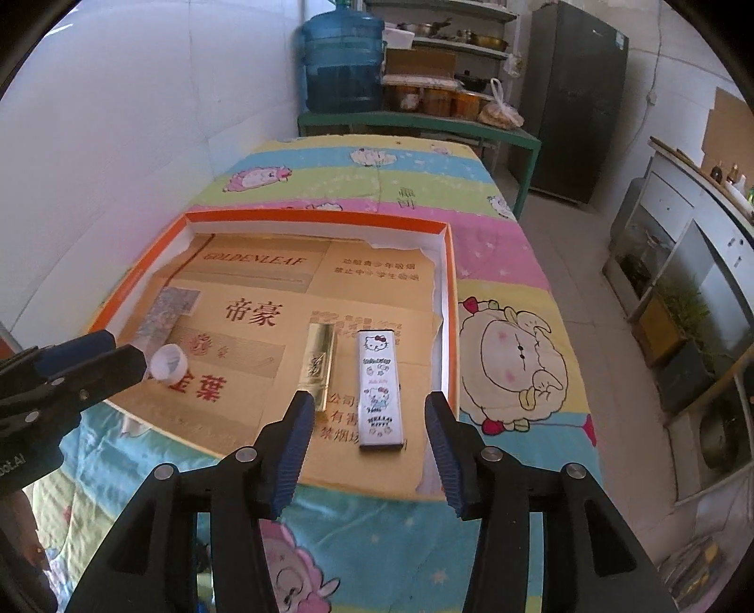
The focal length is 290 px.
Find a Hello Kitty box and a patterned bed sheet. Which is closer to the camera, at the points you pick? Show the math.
Hello Kitty box: pixel (380, 388), depth ≈ 16.9 cm
Patterned bed sheet: pixel (509, 358), depth ≈ 20.0 cm
Depths: 16.9 < 20.0
Closer to the camera: Hello Kitty box
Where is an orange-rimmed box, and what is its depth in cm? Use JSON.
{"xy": [450, 302], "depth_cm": 20.0}
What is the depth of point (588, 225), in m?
1.441
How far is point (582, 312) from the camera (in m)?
0.940
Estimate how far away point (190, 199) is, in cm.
38.9
